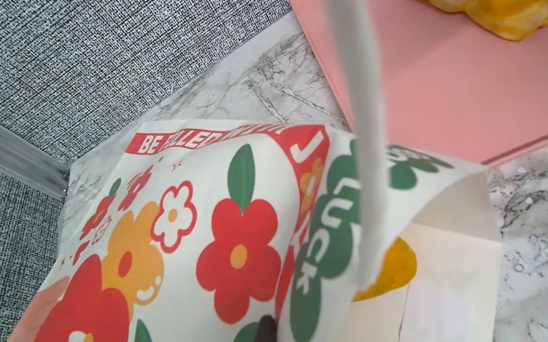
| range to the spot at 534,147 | 23.5 cm |
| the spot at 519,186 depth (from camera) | 22.8 cm |
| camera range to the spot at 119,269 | 17.6 cm |
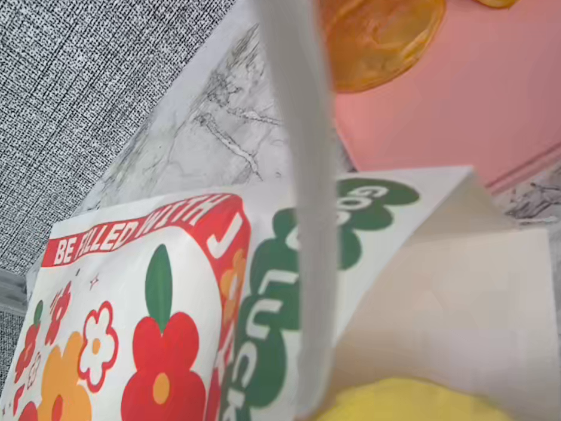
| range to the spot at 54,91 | 45.6 cm |
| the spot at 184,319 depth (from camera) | 10.8 cm |
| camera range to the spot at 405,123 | 28.2 cm |
